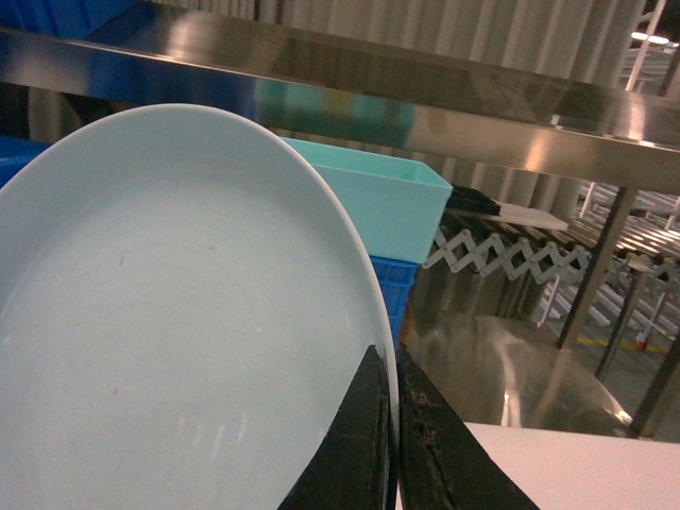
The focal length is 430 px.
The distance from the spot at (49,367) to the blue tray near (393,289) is 18.1 inches.
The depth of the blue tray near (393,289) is 22.5 inches.
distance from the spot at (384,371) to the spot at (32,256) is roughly 5.3 inches
